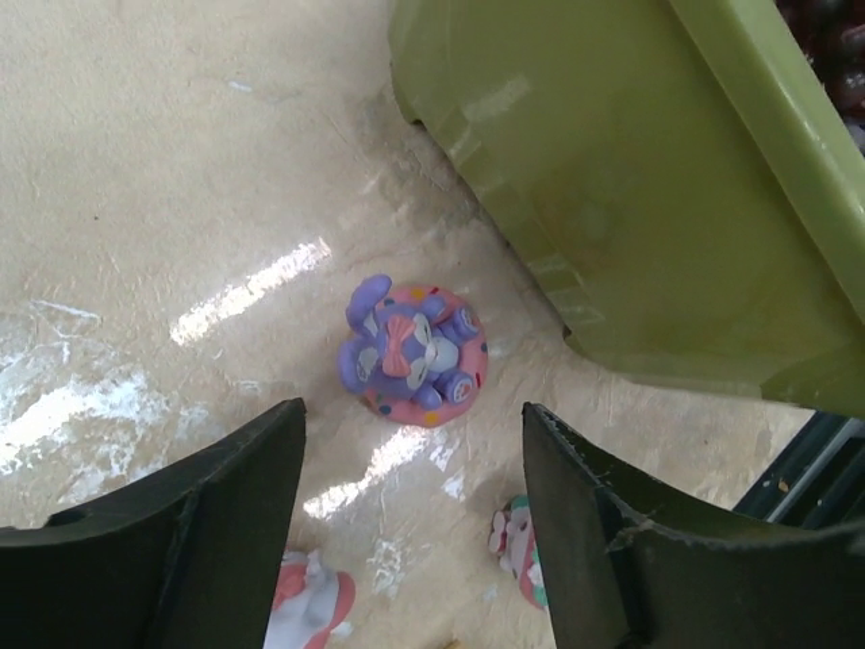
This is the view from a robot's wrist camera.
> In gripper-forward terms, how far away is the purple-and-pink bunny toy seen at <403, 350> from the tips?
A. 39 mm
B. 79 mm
A.
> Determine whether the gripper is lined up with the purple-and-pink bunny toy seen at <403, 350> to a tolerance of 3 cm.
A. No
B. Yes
B.
